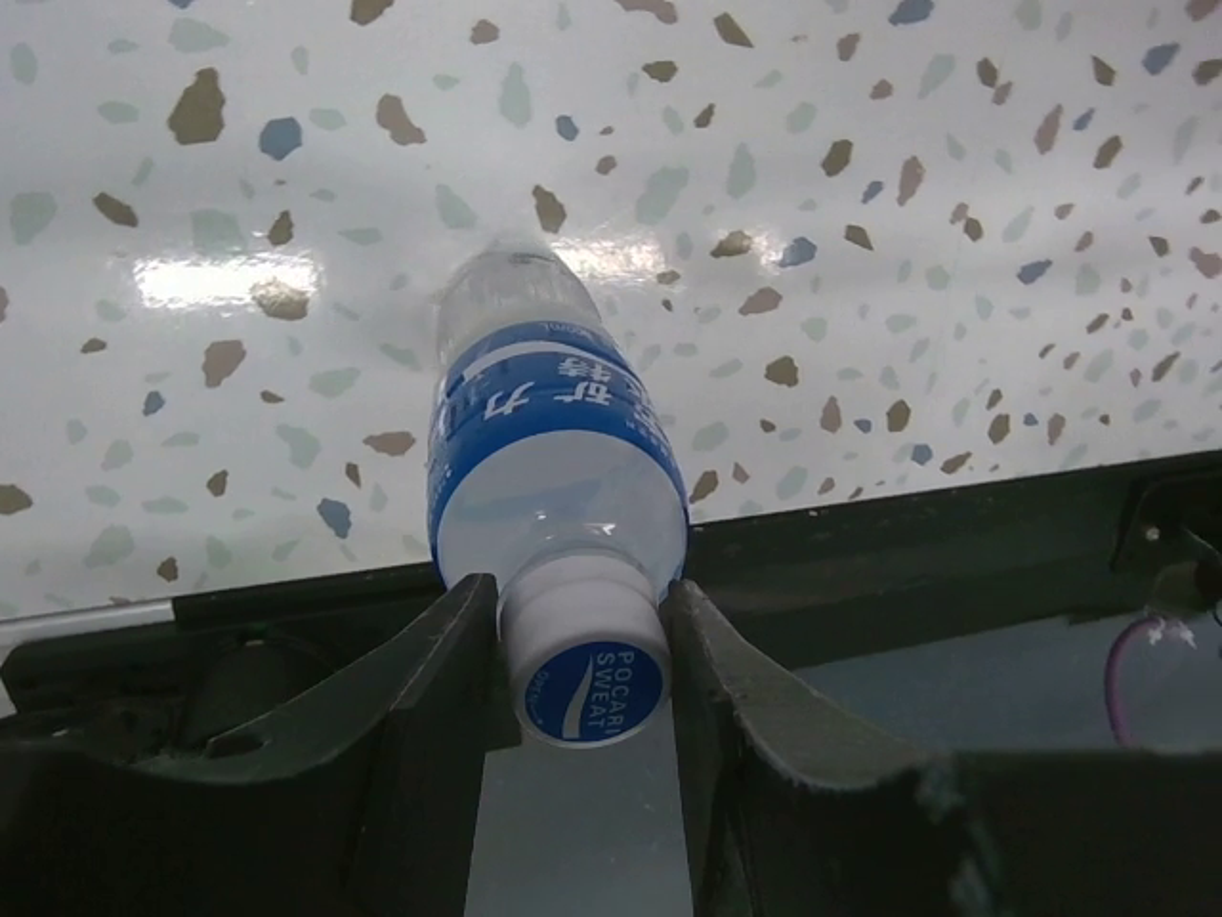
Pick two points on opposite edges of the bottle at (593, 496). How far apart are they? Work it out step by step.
Real size ≈ 5.6 cm
Endpoints: (430, 496), (684, 496)
Size in the image = 684 - 430 = 254 px
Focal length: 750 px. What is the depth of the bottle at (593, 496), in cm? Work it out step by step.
Distance from the camera = focal length * real size / size in the image = 750 * 5.6 / 254 = 16.5 cm
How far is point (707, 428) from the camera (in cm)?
36.3
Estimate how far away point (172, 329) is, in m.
0.277
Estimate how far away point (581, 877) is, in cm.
49.1
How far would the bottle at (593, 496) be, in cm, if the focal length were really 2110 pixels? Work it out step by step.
Distance from the camera = focal length * real size / size in the image = 2110 * 5.6 / 254 = 46.5 cm
